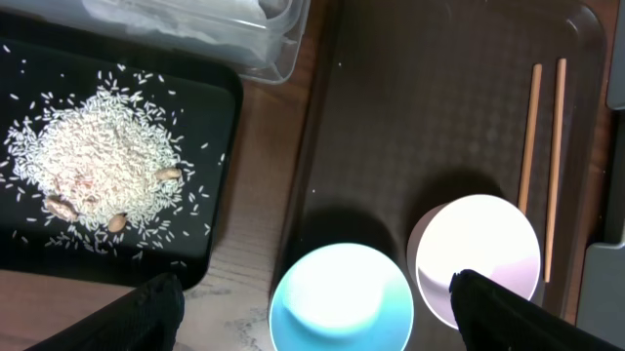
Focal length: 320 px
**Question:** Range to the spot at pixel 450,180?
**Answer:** 323 millimetres

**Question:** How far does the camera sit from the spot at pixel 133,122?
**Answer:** 279 millimetres

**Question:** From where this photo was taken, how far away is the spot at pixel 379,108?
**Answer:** 314 millimetres

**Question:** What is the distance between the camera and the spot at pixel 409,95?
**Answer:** 319 millimetres

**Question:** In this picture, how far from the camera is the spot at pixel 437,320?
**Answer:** 318 millimetres

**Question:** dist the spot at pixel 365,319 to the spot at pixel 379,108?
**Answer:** 202 millimetres

